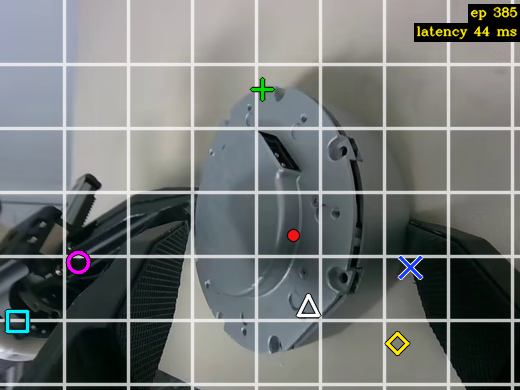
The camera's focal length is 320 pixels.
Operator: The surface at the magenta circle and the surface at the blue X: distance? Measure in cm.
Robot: 13
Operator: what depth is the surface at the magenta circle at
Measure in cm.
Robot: 14
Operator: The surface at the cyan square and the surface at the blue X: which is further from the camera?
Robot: surface at the cyan square
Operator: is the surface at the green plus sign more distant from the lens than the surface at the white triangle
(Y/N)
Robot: Y.
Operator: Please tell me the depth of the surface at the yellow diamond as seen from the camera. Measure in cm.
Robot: 10
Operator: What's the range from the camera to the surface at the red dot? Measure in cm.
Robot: 9
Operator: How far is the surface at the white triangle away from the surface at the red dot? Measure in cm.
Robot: 2
